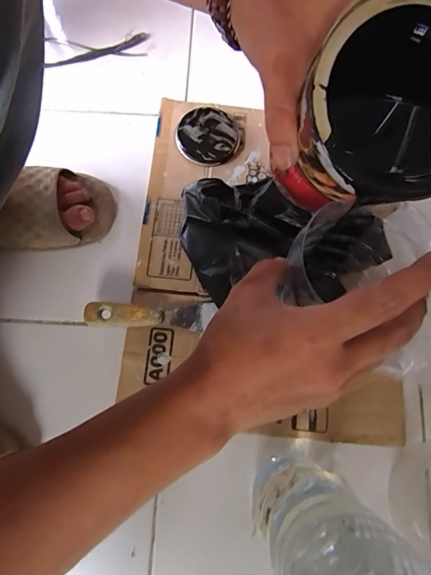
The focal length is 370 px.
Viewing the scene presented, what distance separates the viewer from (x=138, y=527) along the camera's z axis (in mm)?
402

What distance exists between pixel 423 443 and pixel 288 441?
155 mm

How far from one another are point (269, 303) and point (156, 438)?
9.6cm

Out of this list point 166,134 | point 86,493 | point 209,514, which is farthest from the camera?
point 166,134

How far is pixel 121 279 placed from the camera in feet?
1.492

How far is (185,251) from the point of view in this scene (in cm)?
46.0

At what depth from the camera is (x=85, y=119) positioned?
0.517m

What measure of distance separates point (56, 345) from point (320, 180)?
369mm

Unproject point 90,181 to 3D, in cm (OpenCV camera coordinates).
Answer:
(-16.2, -13.8, 48.4)

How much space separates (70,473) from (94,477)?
0.012m

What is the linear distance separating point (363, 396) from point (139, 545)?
0.957 ft

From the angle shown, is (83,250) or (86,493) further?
(83,250)

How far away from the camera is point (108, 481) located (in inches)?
7.22

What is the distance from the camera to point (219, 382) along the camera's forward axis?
0.660ft

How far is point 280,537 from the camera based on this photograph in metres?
0.268

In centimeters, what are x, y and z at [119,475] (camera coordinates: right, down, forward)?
(-4.8, 9.4, 18.5)

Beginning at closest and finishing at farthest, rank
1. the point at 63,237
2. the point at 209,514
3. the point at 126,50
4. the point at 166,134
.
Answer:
the point at 209,514 → the point at 63,237 → the point at 166,134 → the point at 126,50

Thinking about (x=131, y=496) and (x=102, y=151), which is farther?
(x=102, y=151)

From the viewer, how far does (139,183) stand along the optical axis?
0.496m

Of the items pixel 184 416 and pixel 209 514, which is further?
pixel 209 514

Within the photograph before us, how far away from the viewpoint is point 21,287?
1.498 feet

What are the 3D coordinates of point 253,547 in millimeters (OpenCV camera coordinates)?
(40, 272, 389)
